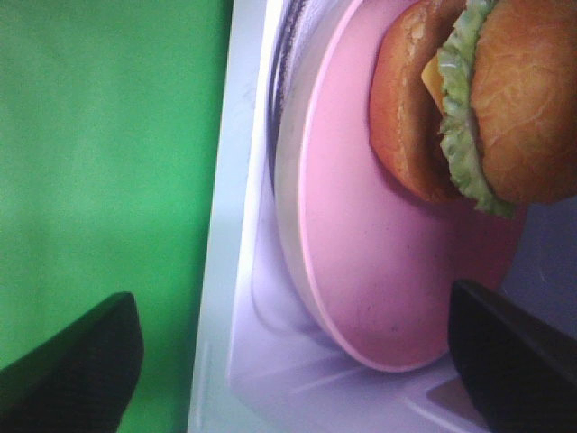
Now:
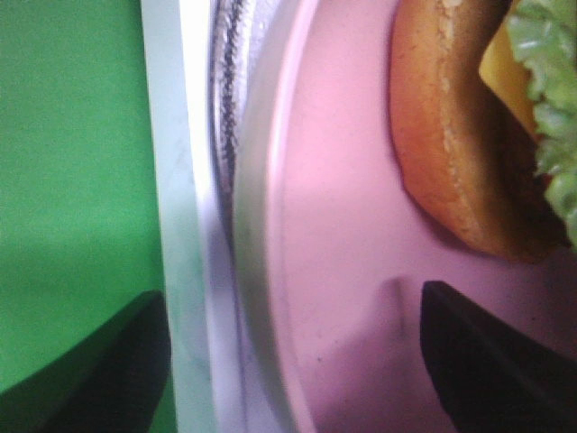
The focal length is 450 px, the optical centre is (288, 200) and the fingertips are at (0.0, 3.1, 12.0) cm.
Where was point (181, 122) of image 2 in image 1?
[253, 72]
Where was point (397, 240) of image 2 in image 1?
[363, 175]
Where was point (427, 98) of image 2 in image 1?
[393, 87]
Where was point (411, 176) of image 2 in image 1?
[376, 134]
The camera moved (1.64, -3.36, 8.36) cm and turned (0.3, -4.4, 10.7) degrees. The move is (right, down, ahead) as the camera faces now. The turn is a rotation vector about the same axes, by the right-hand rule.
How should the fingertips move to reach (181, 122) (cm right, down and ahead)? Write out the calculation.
Same point in image 1: (253, 72)
Lens distortion: small
Without the rotation = (253, 72) rotated by (-0.3, 4.4, -10.7) degrees = (265, 81)
Parallax in x = 265 - 181 = 84 px
Pixels from centre = 265 - 288 = -23 px
Depth = (focal length * move right - pixels from centre * move ahead) / parallax = (450 * 1.64 - (-23) * 8.36) / 84 = (738 - (-192.28)) / 84 = 930.28 / 84 = 11.1 cm
Right of the camera = (x - centre x) * depth / focal length = (181 - 288) * 11.1 / 450 = -2.6 cm
Down from the camera = (y - centre y) * depth / focal length = (122 - 200) * 11.1 / 450 = -1.9 cm
Offset = (right, down, depth) - fingertips = (-2.6, -1.9, 11.1) - (0.0, 3.1, 12.0) = (-2.6, -5.0, -0.9) cm
Is that point where the fingertips would close? no
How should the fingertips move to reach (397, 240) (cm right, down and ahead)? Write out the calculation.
Same point in image 1: (363, 175)
Lens distortion: small
Without the rotation = (363, 175) rotated by (-0.3, 4.4, -10.7) degrees = (393, 160)
Parallax in y = 160 - 240 = -80 px
Pixels from centre = 160 - 200 = -40 px
Depth = (focal length * move down - pixels from centre * move ahead) / parallax = (450 * (-3.36) - (-40) * 8.36) / (-80) = (-1512 - (-334.4)) / (-80) = -1177.6 / (-80) = 14.7 cm
Right of the camera = (x - centre x) * depth / focal length = (397 - 288) * 14.7 / 450 = 3.6 cm
Down from the camera = (y - centre y) * depth / focal length = (240 - 200) * 14.7 / 450 = 1.3 cm
Offset = (right, down, depth) - fingertips = (3.6, 1.3, 14.7) - (0.0, 3.1, 12.0) = (3.6, -1.8, 2.7) cm
Is that point where the fingertips would close? no
